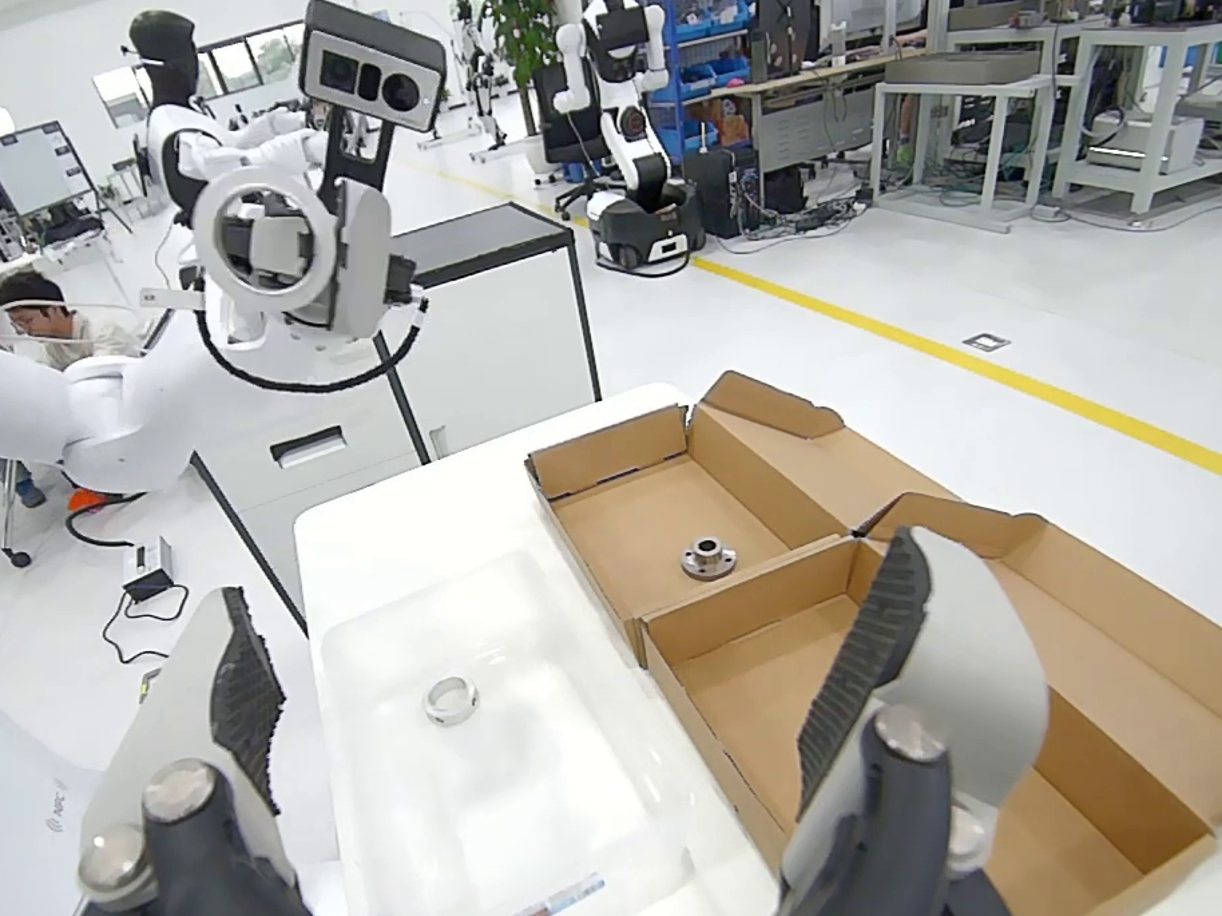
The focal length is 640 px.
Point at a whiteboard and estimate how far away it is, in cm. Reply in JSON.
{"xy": [39, 169], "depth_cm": 405.7}
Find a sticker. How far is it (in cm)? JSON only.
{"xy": [591, 885], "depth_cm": 44.4}
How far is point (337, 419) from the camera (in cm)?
110.8
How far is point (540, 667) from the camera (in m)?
0.605
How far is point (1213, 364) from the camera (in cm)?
201.8
